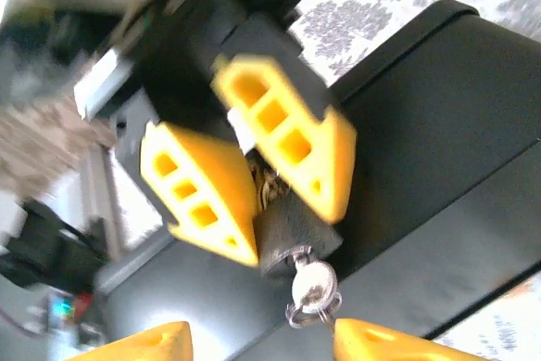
The black box located at (441, 116): how far in front of the fingers, along the direction the hand points, in millimeters? -> It's 71 mm.
Sideways and up-down adjustment to point the claw at the black box located at (441, 116), in millimeters? -> Move 71 mm right and 42 mm up.
